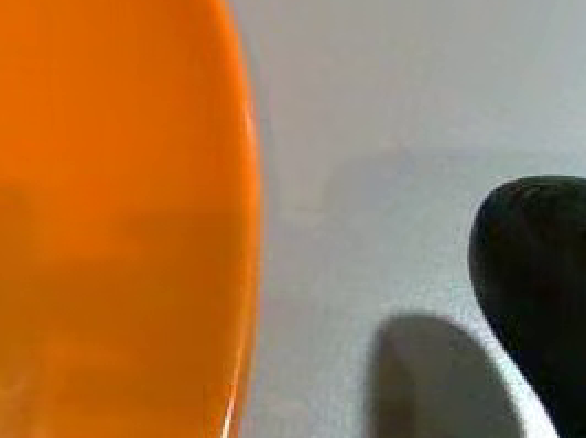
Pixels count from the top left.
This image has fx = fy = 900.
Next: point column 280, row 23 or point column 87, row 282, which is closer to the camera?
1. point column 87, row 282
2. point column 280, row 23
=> 1
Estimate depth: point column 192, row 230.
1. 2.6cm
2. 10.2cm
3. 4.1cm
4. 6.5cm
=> 2
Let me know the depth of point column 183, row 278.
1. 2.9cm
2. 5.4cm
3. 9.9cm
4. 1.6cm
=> 3
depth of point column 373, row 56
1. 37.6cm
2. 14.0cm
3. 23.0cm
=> 2
